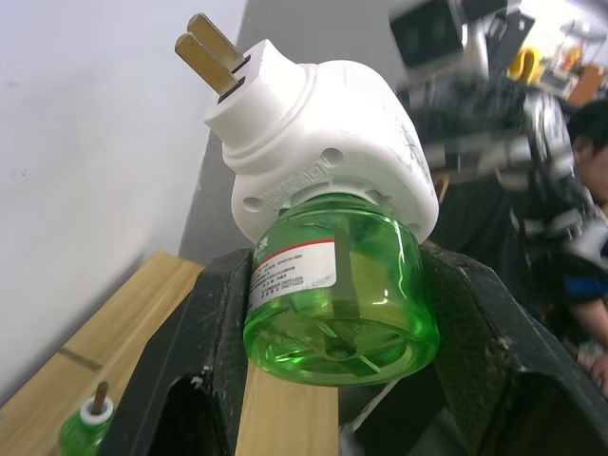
Operator: From this vantage point, how far off is the spot at pixel x=387, y=259? Answer in centimetres. Return JSON.
Robot: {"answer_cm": 7.6}
Operator: Q: distance between the spot at pixel x=395, y=352 and the spot at pixel x=387, y=259? Answer in centimetres. Return JSON.
Robot: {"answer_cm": 2.0}
Operator: how much further is the spot at pixel x=115, y=311 than the spot at pixel x=46, y=338 from the cam
Answer in centimetres. Return JSON.
Robot: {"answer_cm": 8.7}
